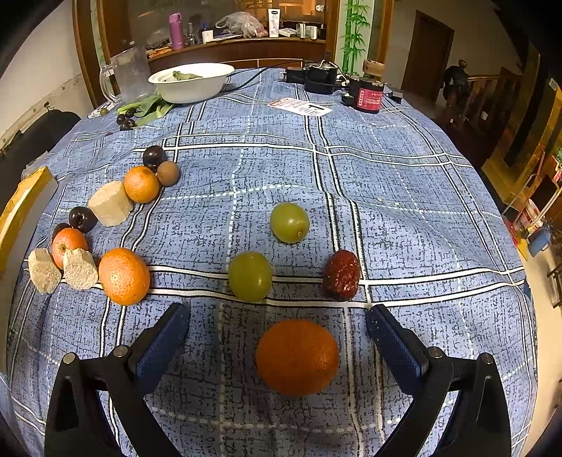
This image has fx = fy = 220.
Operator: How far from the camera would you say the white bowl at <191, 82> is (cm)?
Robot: 23.9 cm
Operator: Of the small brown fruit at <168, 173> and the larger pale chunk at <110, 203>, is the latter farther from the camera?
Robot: no
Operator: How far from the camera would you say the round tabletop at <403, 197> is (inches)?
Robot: 6.5 in
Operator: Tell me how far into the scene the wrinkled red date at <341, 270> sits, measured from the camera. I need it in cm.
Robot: 11.0 cm
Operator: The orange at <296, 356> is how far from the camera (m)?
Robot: 0.076 m
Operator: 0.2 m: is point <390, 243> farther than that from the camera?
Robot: no
